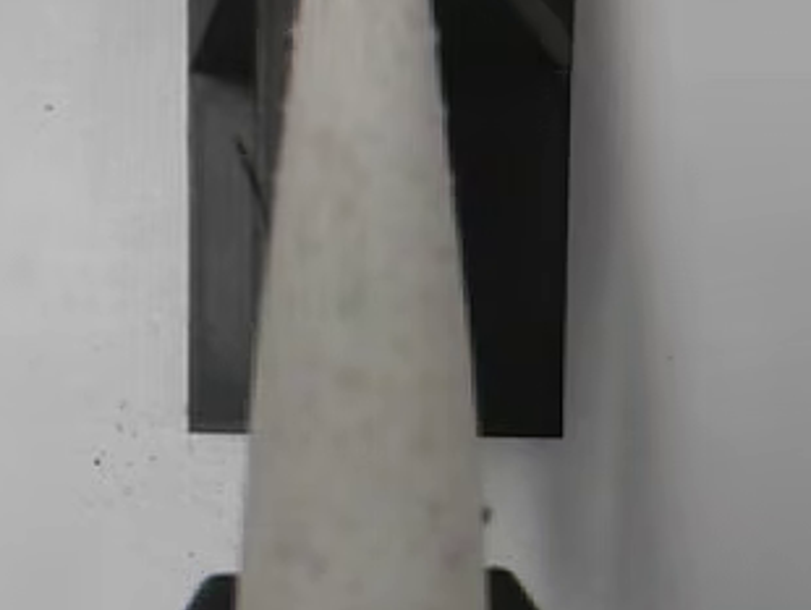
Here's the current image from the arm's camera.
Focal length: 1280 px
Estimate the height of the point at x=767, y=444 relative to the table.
0 millimetres
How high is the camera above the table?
271 millimetres
